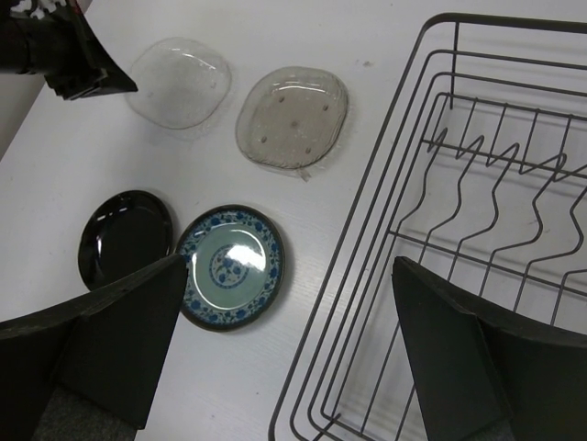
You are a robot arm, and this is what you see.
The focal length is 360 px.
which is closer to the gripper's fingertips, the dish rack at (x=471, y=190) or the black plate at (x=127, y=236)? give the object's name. the dish rack
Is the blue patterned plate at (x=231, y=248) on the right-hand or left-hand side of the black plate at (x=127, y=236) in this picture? right
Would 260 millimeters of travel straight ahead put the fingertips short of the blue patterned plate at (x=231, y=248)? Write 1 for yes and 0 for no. 0
